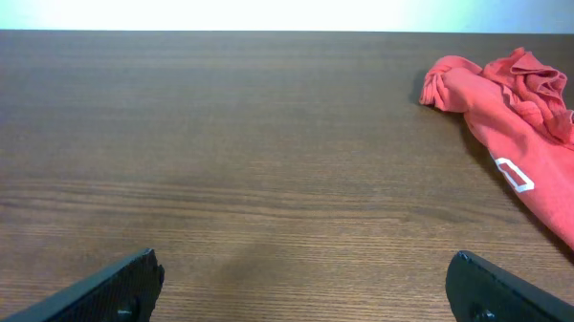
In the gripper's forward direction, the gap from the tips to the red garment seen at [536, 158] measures 7.3 in.
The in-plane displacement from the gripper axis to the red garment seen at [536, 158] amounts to 8.4 in right and 2.0 in down.
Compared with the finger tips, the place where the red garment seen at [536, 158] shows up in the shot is higher.
